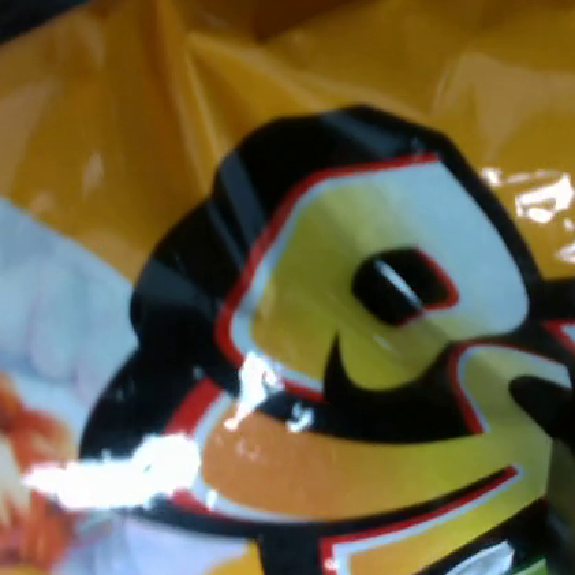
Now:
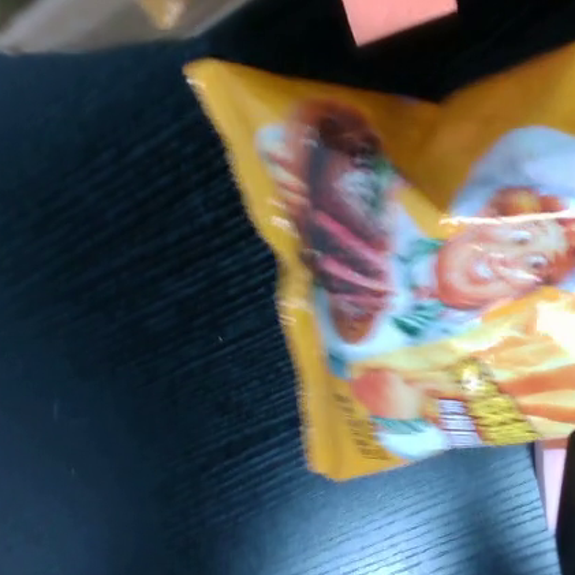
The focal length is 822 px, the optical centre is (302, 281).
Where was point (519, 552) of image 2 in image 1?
out of view
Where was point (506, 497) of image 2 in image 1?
out of view
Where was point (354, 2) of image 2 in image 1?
out of view
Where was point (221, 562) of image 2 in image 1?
out of view
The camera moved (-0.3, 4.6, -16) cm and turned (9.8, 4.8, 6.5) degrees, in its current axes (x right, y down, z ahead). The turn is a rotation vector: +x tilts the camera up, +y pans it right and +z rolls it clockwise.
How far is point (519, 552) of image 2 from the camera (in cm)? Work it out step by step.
In image 1: out of view, so can't triangulate
Depth ≈ 36.2 cm
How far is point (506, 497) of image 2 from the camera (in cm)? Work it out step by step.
In image 1: out of view, so can't triangulate
Depth ≈ 35.7 cm
